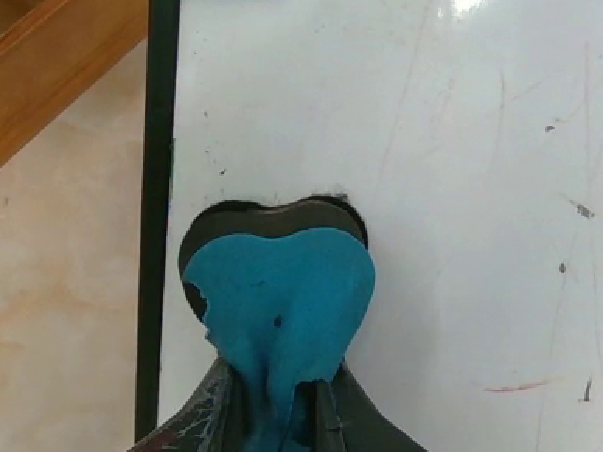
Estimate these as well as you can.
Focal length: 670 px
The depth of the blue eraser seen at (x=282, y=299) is 118 mm.
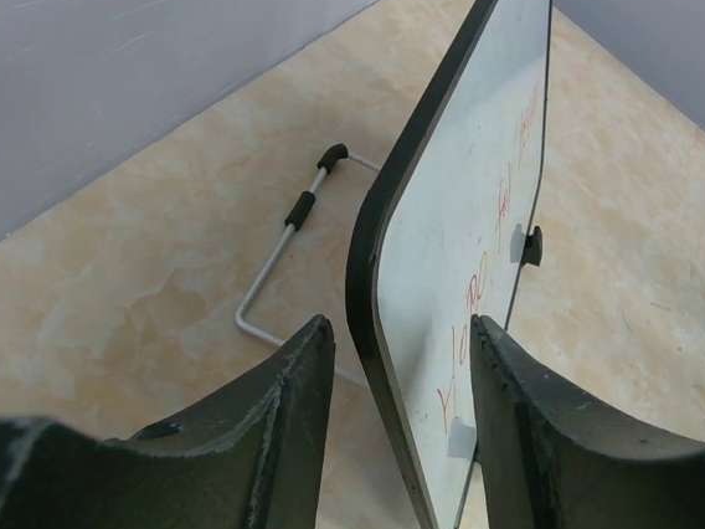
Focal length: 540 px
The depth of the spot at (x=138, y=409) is 254 mm.
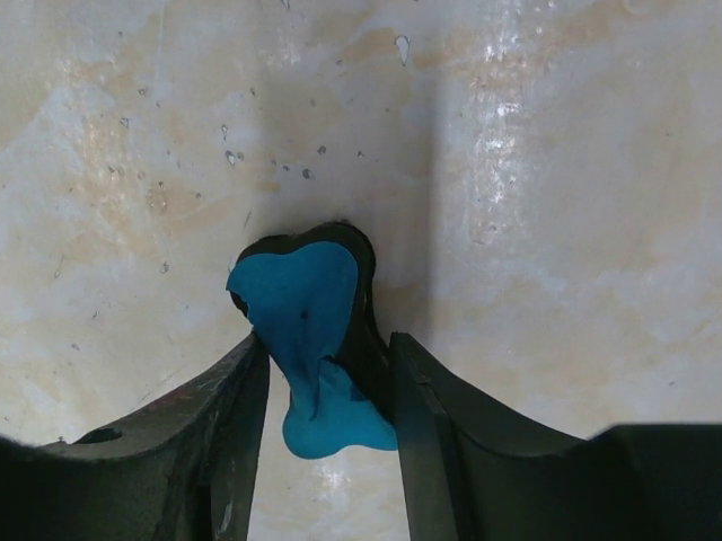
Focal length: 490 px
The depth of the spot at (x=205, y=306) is 156 mm.
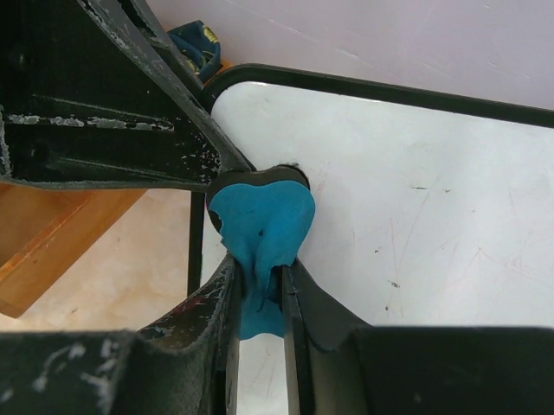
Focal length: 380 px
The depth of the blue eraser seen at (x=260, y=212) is 119 mm.
